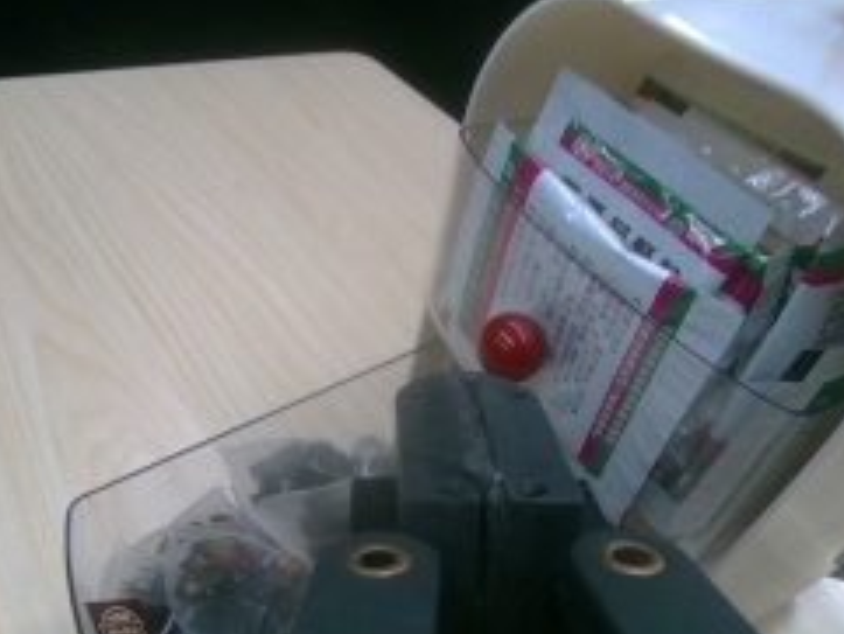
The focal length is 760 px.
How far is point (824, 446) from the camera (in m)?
0.149
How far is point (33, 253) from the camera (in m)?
0.403
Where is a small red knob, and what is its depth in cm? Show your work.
Position in the image: (509, 341)
Edge pixels: (481, 330), (541, 360)
Apparent span = sqrt((541 - 481)^2 + (360 - 330)^2) = 67 px
Actual span ≈ 1.6 cm
Depth = focal length * actual span / apparent span = 760 * 1.6 / 67 = 18.1 cm
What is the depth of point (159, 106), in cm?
54.1
